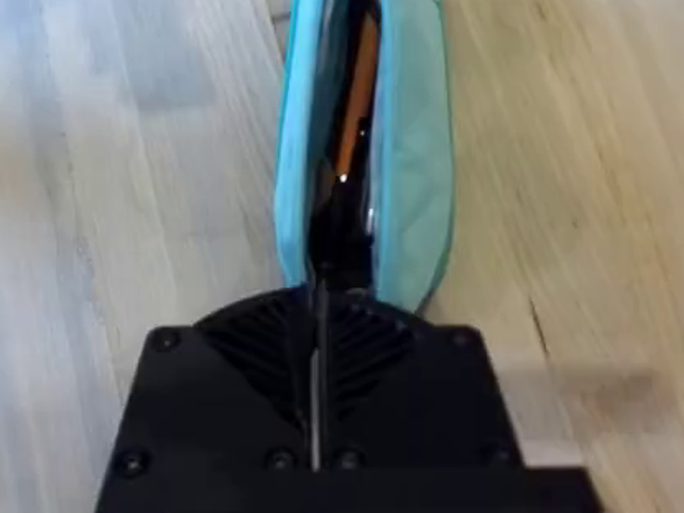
pixel (564, 160) to the pen at (357, 83) straight line - 12.1 cm.
camera depth of the pen at (357, 83) - 28.5 cm.
depth to pixel (22, 222) - 34.6 cm.
pixel (482, 255) camera distance - 32.1 cm.
